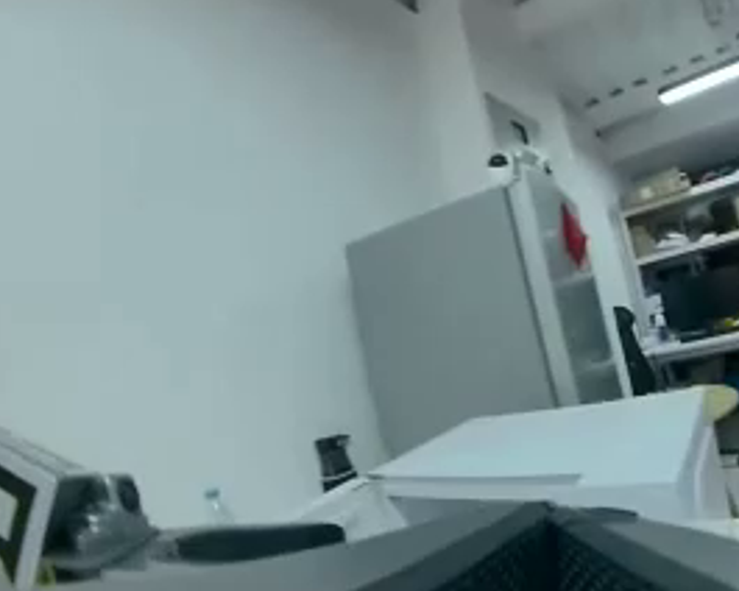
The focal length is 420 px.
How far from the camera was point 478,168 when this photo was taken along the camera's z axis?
163.5cm

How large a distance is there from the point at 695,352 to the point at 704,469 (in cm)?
251.5

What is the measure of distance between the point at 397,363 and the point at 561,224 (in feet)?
1.801

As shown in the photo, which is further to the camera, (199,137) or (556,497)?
(199,137)

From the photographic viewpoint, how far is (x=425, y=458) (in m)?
0.611

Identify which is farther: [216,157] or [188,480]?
[216,157]

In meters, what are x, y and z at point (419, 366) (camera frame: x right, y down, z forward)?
(0.118, 0.175, 1.047)

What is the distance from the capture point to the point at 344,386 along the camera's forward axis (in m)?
1.225

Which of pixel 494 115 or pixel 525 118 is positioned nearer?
pixel 494 115

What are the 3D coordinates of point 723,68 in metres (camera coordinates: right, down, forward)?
(2.104, -1.535, 1.845)

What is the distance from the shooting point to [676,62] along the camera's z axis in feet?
8.215

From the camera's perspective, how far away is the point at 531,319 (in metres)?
0.841

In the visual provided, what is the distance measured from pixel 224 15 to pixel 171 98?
37.1 cm

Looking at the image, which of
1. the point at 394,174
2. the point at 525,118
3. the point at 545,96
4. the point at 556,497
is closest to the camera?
the point at 556,497

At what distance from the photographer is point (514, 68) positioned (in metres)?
1.931

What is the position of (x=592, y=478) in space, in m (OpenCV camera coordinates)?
(0.199, 0.178, 0.342)

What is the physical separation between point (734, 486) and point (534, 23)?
2820 mm

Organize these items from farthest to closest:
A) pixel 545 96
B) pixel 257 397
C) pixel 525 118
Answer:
pixel 545 96, pixel 525 118, pixel 257 397

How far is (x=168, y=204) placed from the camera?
3.467 feet

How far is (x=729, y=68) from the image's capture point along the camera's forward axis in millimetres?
1819

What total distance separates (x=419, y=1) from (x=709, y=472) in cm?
225.0

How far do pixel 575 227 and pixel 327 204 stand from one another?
0.748 metres

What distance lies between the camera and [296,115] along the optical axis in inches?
53.05
